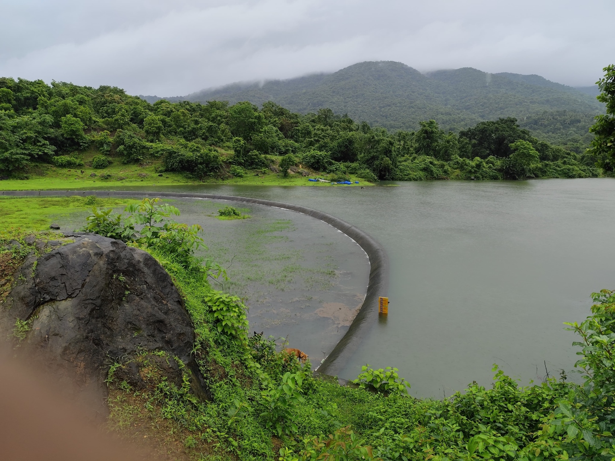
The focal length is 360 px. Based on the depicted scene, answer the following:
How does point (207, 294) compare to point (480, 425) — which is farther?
point (207, 294)

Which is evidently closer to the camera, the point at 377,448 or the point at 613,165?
the point at 377,448

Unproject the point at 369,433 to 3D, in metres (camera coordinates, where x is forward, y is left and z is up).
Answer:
(3.36, -0.58, -1.92)

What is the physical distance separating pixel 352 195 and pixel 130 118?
98.8 ft

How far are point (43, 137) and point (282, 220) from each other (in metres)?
26.1

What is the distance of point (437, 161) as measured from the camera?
41.5m

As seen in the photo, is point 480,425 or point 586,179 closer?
point 480,425

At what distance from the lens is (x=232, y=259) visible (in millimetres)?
10664

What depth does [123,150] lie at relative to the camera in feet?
105

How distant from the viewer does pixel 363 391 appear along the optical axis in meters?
4.47

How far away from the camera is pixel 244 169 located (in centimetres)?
3466

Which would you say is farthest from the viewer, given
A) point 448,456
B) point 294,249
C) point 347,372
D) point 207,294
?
point 294,249

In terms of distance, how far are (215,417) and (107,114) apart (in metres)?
46.5

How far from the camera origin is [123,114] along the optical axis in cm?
3834

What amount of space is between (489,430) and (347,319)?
15.6 ft

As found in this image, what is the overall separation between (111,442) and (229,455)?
83 centimetres

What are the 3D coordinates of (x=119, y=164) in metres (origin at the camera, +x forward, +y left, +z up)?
(32.28, 17.08, 6.03)

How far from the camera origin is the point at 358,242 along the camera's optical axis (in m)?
13.0

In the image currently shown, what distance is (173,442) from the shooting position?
8.23ft

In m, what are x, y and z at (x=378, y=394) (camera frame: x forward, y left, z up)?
(4.38, -0.87, -2.01)

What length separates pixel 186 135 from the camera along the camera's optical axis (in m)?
39.1

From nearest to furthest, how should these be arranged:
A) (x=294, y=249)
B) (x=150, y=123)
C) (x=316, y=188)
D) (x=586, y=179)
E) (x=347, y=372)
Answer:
(x=347, y=372), (x=294, y=249), (x=316, y=188), (x=150, y=123), (x=586, y=179)

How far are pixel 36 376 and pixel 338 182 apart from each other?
101 ft
